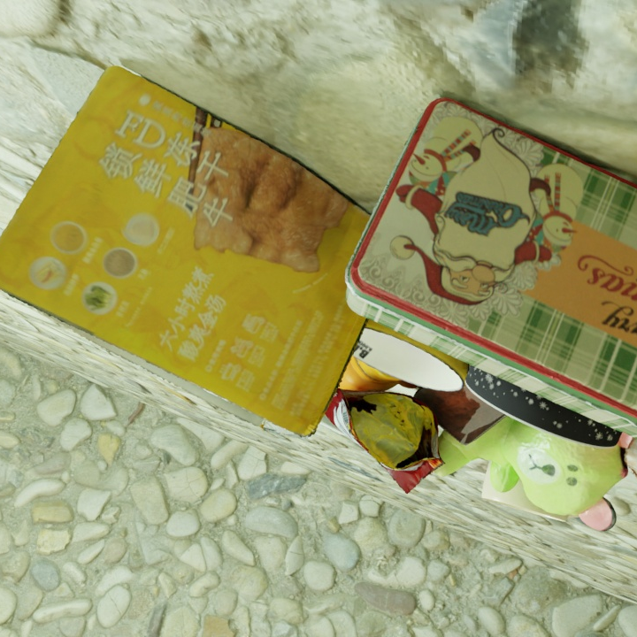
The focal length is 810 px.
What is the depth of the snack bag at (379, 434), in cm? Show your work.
Endpoints: (338, 389), (429, 474)
Physical size ≈ 12.4 cm
Apparent size = sqrt((429 - 338)^2 + (474 - 389)^2) = 125 px
Distance = focal length * physical size / apparent size = 810 * 12.4 / 125 = 80.4 cm
